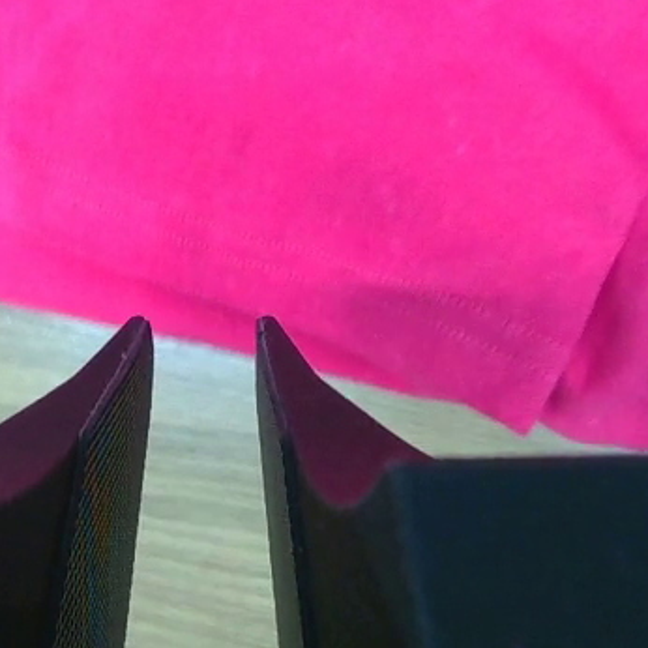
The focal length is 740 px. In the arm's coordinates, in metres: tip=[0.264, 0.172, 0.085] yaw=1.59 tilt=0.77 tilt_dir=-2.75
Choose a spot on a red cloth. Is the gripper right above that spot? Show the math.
Red cloth: pixel (394, 70)
Where the gripper would land: (287, 269)
Gap right in the image ≈ 0.029 m
Gap up in the image ≈ 0.054 m
Image right, in the arm's axes = (cos(yaw), sin(yaw)) = (cos(1.59), sin(1.59)) = (-0.019, 1.000)
Image up, in the arm's axes = (-sin(yaw), cos(yaw)) = (-1.000, -0.019)
Move = gap right × image right + gap up × image up = 0.029 × (-0.019, 1.000) + 0.054 × (-1.000, -0.019) = (-0.055, 0.028) m
Goal = tip + move = (0.264, 0.172) + (-0.055, 0.028) = (0.209, 0.200) m
Distance to move = √((-0.055)² + 0.028²) = 0.062 m
Lined up (within 0.02 m)? 0.062 ≥ 0.02, so no
